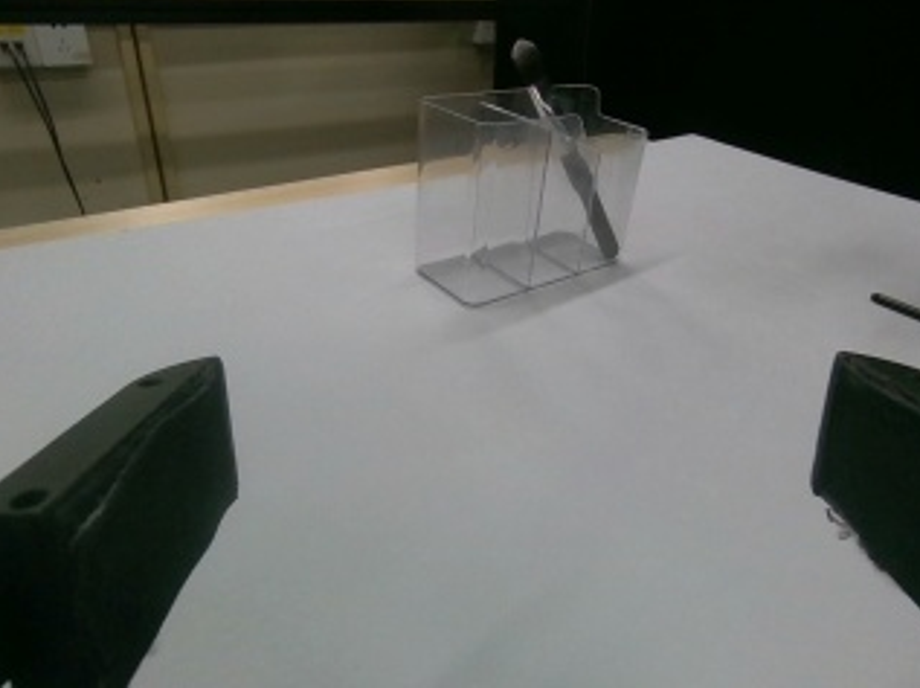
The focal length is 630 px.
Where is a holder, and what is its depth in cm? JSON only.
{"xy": [529, 195], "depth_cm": 33.3}
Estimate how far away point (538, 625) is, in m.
0.191
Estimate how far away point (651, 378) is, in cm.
30.4
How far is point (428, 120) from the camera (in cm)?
33.0
